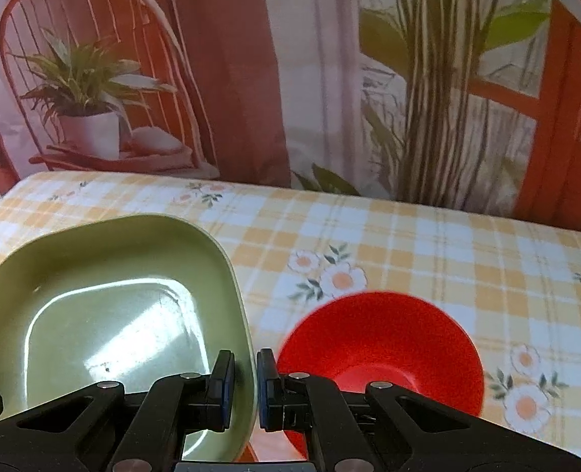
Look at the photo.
Report the point-to-point distance between the point at (332,354) and the point at (399,214). Give it in cm. Format: JSON
=> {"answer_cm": 19.2}
What's the depth of the point at (332,354) in this frame? Give it in cm. Format: JSON
=> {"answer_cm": 23.4}
Is the point at (188,158) nearer the camera than the point at (565,236), or is it the reverse? Format: JSON
=> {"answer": "point at (565,236)"}
